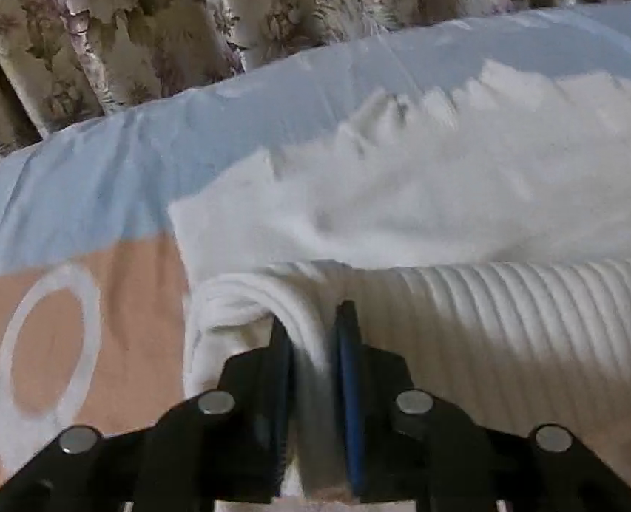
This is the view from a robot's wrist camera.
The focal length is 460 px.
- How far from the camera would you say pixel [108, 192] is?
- 38.5 centimetres
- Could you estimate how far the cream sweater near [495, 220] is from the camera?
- 25.6 centimetres
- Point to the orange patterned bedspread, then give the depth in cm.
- [15, 377], 26.8 centimetres
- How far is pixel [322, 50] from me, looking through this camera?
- 48.0 centimetres
